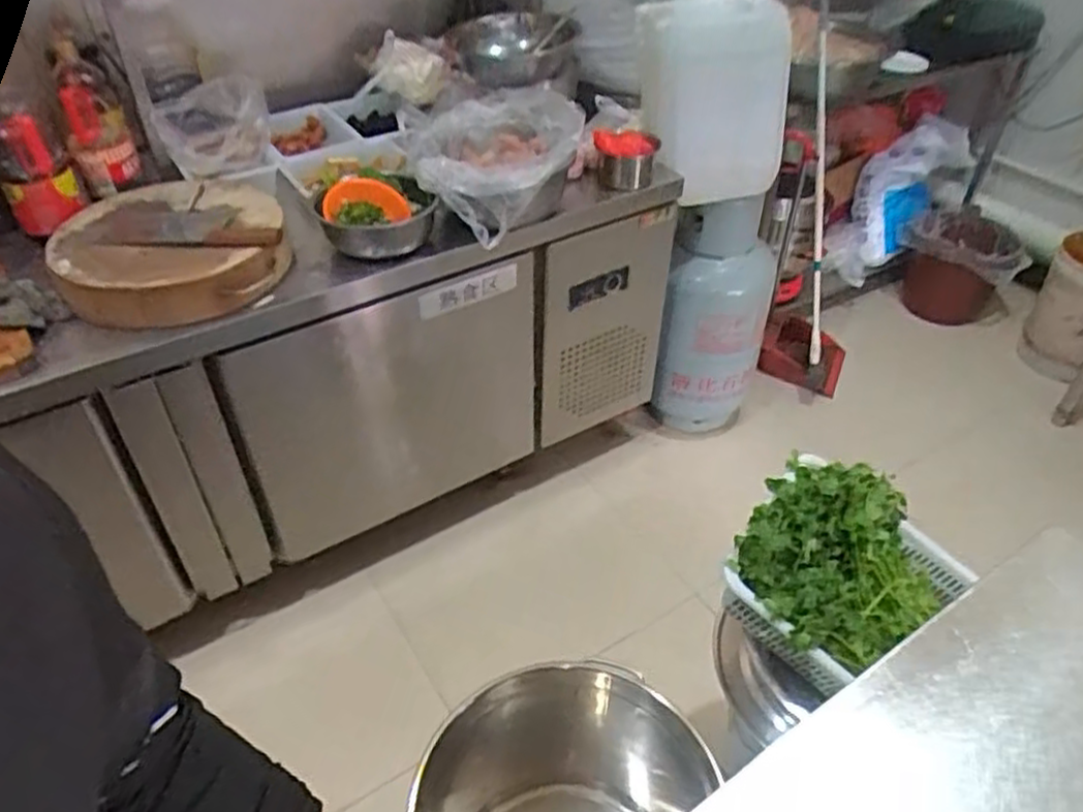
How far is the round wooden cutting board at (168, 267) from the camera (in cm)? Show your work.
Edge pixels: (48, 273), (284, 222)
True span ≈ 39.4 cm
Span in the image = √((284 − 48)² + (273 − 222)²) = 241 px
Focal length ≈ 780 px
Depth = focal length × true span ÷ span in the image = 780 × 39.4 ÷ 241 = 127.5 cm
